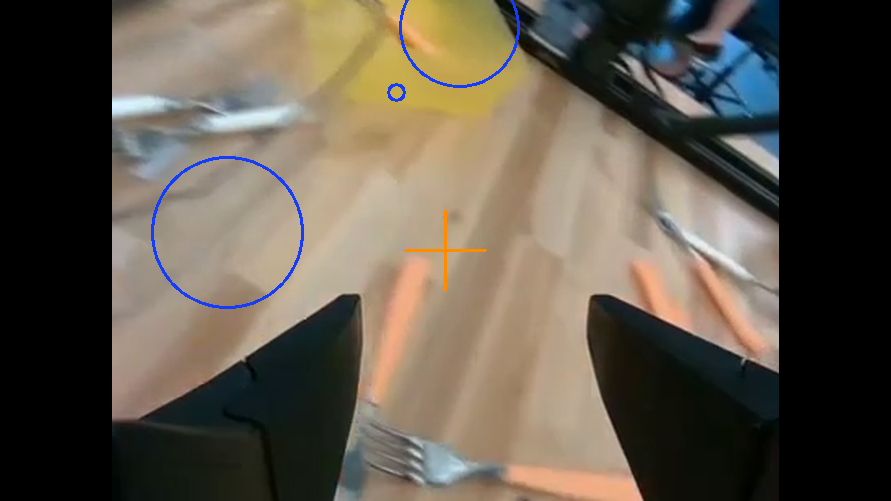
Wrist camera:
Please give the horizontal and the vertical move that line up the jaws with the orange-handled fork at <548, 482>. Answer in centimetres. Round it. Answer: Right 6 cm / down 20 cm
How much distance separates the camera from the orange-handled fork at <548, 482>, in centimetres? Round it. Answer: About 31 cm
